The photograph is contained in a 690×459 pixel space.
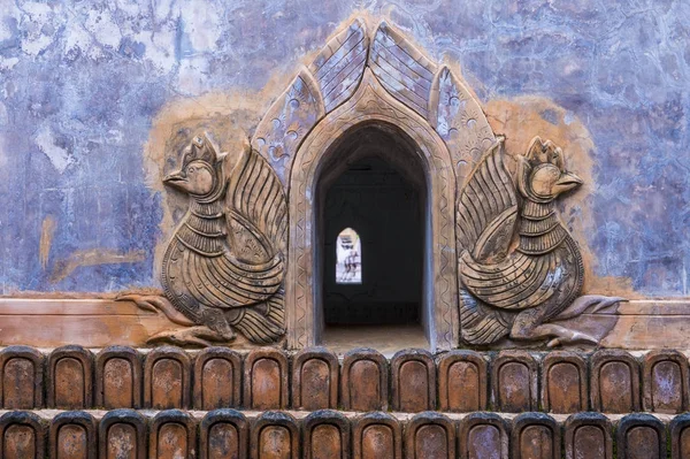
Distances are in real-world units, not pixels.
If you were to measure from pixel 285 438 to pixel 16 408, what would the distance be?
5.89 ft

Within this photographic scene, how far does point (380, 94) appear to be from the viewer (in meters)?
6.01

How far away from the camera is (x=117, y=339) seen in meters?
5.98

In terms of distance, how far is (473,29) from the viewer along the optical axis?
6035mm

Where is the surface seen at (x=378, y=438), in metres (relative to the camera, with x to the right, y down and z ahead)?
(0.20, 1.20, 4.73)

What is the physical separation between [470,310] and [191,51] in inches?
110

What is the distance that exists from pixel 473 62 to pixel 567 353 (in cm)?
223

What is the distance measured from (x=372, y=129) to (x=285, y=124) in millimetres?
666

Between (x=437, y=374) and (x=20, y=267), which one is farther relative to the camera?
(x=20, y=267)

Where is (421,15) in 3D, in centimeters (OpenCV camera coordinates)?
(56, -158, 606)

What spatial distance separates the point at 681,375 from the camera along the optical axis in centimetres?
510

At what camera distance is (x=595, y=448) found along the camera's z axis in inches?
183

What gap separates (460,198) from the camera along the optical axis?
234 inches

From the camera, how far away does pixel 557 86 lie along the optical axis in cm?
599

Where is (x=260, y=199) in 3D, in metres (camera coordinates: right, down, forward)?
(-0.61, -0.22, 5.97)

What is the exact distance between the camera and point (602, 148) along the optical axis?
235 inches

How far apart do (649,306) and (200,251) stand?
3.26m

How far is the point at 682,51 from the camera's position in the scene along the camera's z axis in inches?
236

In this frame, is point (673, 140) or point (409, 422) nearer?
point (409, 422)

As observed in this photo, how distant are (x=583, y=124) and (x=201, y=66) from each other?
2831mm
